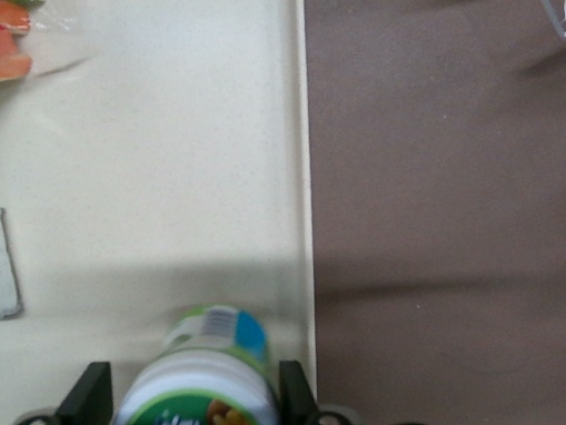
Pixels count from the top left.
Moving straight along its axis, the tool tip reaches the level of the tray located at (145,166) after 6.4 centimeters.
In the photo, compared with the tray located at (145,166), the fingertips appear lower.
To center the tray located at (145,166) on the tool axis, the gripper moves 3.0 centimeters left and 7.6 centimeters up.
